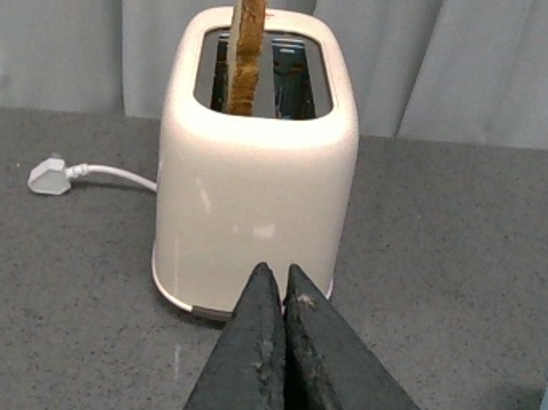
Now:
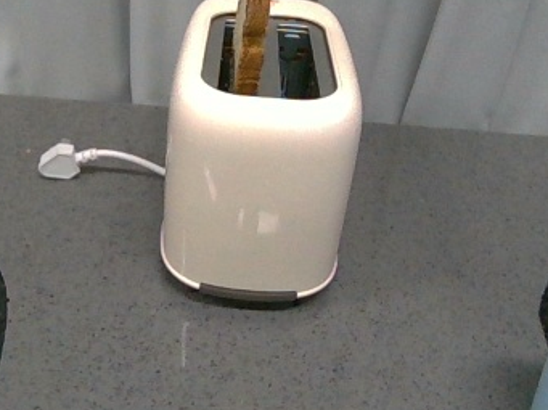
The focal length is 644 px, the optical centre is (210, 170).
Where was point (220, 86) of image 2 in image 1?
[214, 103]
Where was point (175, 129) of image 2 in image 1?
[168, 149]
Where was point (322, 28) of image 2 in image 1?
[317, 43]
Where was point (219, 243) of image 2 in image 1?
[212, 265]
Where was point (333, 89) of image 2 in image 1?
[328, 108]
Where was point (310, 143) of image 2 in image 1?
[306, 165]
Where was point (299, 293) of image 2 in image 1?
hidden
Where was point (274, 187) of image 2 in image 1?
[268, 209]
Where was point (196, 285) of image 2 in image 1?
[189, 307]
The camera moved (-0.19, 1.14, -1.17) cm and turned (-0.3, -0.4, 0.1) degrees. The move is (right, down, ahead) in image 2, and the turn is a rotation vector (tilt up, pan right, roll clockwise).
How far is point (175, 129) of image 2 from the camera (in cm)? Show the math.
In image 1: (168, 149)
Lens distortion: small
Without the rotation = (168, 149) rotated by (0.3, 0.4, -0.1) degrees = (172, 146)
Parallax in y = 146 - 129 = 17 px
Pixels from centre = 146 - 170 = -24 px
Depth = (focal length * move down - pixels from centre * move ahead) / parallax = (644 * 1.14 - (-24) * (-1.17)) / 17 = (734.16 - 28.08) / 17 = 706.08 / 17 = 41.5 cm
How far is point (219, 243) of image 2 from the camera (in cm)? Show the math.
In image 1: (212, 265)
Lens distortion: small
Without the rotation = (212, 265) rotated by (0.3, 0.4, -0.1) degrees = (217, 262)
Parallax in y = 262 - 243 = 19 px
Pixels from centre = 262 - 170 = 92 px
Depth = (focal length * move down - pixels from centre * move ahead) / parallax = (644 * 1.14 - 92 * (-1.17)) / 19 = (734.16 - (-107.64)) / 19 = 841.8 / 19 = 44.3 cm
